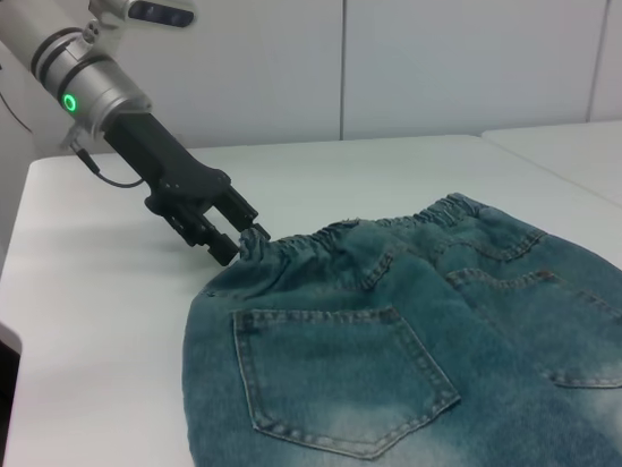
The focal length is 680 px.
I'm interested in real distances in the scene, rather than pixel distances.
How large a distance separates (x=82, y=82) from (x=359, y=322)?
27.9 cm

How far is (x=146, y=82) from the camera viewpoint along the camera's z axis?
0.864m

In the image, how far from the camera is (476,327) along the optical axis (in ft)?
1.513

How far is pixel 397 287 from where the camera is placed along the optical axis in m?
0.515

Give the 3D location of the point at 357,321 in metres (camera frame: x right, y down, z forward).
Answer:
(0.033, 0.062, 0.480)

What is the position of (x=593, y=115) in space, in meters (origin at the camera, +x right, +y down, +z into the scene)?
(0.424, -0.178, 1.031)

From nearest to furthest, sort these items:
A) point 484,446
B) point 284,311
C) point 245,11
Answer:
point 484,446, point 284,311, point 245,11

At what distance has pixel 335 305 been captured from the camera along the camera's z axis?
0.500 metres

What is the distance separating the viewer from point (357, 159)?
0.866 metres

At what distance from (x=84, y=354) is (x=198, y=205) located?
0.153 meters

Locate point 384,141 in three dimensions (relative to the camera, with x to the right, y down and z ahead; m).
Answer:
(0.102, -0.128, 0.947)

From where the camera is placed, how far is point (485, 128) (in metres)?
1.000

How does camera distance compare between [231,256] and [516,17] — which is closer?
[231,256]

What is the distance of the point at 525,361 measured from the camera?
0.426 metres

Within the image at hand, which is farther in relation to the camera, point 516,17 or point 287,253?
point 516,17

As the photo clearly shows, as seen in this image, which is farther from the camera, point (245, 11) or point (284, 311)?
point (245, 11)

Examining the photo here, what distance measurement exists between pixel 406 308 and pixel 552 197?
0.315m

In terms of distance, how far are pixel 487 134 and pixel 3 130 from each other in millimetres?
1004

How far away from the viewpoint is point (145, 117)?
0.551 meters

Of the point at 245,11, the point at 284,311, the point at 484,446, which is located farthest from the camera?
the point at 245,11

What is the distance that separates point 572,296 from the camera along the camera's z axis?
0.514 metres

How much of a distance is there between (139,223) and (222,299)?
19.3 centimetres

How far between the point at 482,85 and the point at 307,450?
73.1cm
